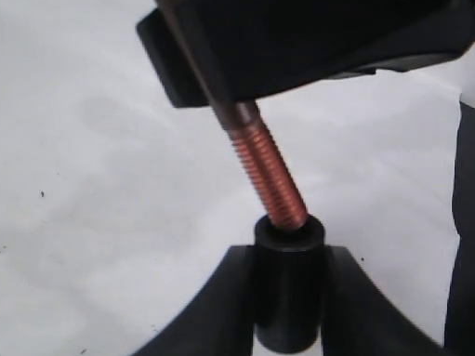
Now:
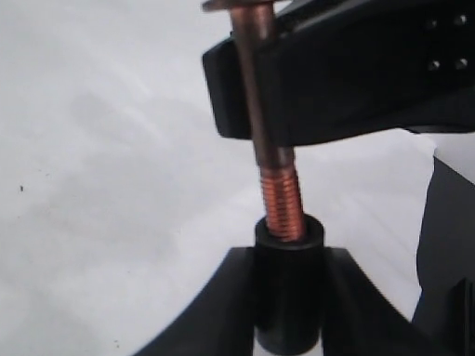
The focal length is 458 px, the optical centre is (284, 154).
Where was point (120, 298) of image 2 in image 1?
[152, 286]
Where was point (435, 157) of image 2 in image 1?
[462, 103]
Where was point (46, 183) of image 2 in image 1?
[65, 186]
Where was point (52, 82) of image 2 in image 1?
[59, 90]
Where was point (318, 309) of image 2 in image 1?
on the gripper
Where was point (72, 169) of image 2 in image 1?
[90, 169]
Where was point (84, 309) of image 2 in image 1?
[117, 300]
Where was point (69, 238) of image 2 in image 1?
[94, 235]
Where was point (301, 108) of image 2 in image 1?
moved
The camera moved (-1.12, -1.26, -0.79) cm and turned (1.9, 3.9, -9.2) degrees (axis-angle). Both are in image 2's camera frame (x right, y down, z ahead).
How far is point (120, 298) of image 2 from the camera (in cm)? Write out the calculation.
Match in image 1: (152, 286)
Lens distortion: small
Corrected for the turn = (152, 286) rotated by (-1.9, -3.9, 9.2) degrees = (95, 280)
Shift in x = 95 - 120 = -25 px
Pixels from centre = 95 - 284 = -189 px
Depth = (focal length * move right - pixels from centre * move ahead) / shift = (458 * (-1.12) - (-189) * (-0.79)) / (-25) = (-512.96 - 149.31) / (-25) = -662.27 / (-25) = 26.5 cm
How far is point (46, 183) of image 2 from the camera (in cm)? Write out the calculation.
Match in image 1: (65, 186)
Lens distortion: small
Corrected for the turn = (65, 186) rotated by (-1.9, -3.9, 9.2) degrees = (21, 163)
Shift in x = 21 - 46 = -25 px
Pixels from centre = 21 - 284 = -263 px
Depth = (focal length * move right - pixels from centre * move ahead) / shift = (458 * (-1.12) - (-263) * (-0.79)) / (-25) = (-512.96 - 207.77) / (-25) = -720.73 / (-25) = 28.8 cm
